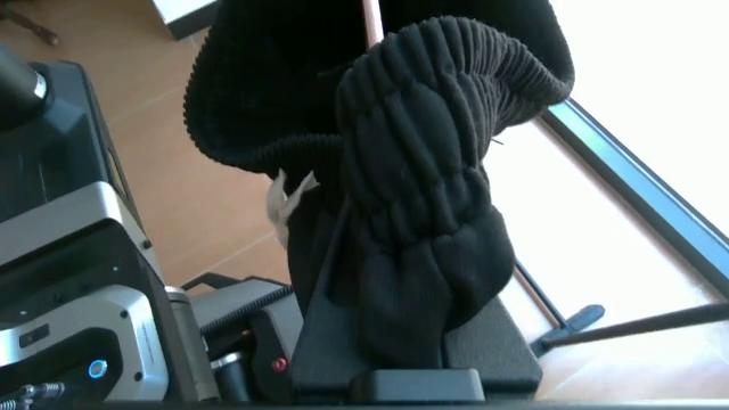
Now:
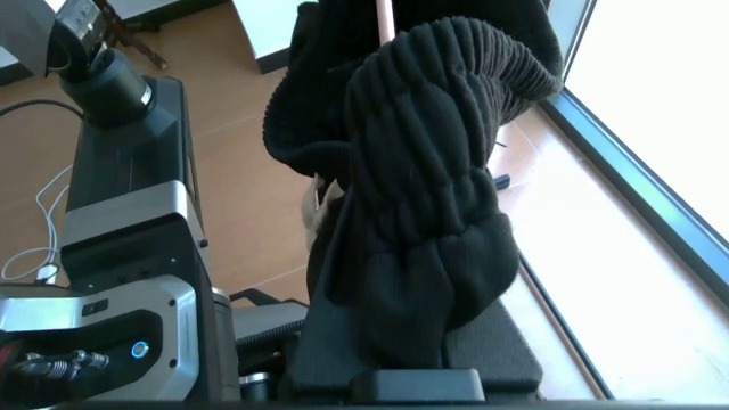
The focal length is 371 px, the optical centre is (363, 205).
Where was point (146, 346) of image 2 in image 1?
[104, 364]
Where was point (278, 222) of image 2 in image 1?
[223, 200]
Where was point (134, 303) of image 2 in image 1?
[80, 323]
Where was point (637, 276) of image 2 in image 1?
[569, 201]
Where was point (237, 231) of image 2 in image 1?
[181, 216]
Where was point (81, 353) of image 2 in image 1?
[29, 388]
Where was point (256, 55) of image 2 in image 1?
[165, 19]
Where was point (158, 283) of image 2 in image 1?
[103, 295]
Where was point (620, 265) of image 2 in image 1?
[554, 194]
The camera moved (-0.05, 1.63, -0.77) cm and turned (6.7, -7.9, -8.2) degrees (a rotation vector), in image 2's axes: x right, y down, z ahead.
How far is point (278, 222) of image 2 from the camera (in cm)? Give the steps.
Match in image 1: (223, 200)
Lens distortion: small
Without the rotation = (223, 200) rotated by (-6.7, 7.9, 8.2) degrees = (278, 227)
Disparity in y = 227 − 222 = 5 px, too small to triangulate
Depth ≈ 136.1 cm
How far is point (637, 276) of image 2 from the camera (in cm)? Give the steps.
Match in image 1: (569, 201)
Lens distortion: small
Without the rotation = (569, 201) rotated by (-6.7, 7.9, 8.2) degrees = (640, 283)
Disparity in y = 283 − 276 = 7 px, too small to triangulate
Depth ≈ 109.3 cm
